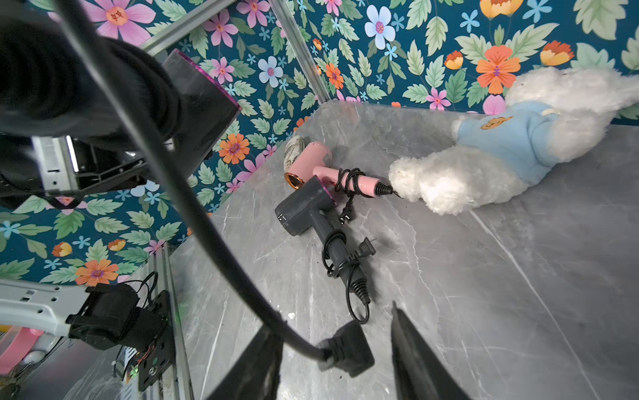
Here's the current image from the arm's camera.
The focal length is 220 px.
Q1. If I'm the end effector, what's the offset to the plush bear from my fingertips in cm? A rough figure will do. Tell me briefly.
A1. Travel 29 centimeters right, 6 centimeters up and 24 centimeters forward.

